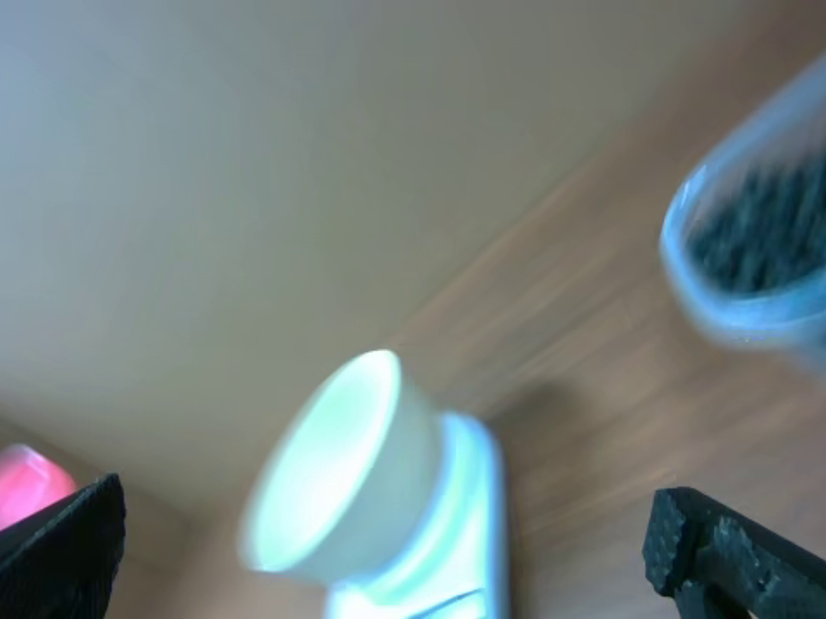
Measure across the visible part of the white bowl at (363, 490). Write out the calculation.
Physical size ~ 13.1 cm
Edge pixels: (289, 573), (414, 387)
Size in the image = sqrt((414 - 289)**2 + (573 - 387)**2) = 224 px
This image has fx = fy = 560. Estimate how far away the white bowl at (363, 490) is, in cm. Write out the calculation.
Depth = focal length * physical size / size in the image = 560 * 13.1 / 224 = 32.8 cm
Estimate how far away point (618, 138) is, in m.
0.531
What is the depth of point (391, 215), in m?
0.641
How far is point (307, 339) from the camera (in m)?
0.768
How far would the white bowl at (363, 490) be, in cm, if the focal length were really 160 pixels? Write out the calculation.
Depth = focal length * physical size / size in the image = 160 * 13.1 / 224 = 9.4 cm
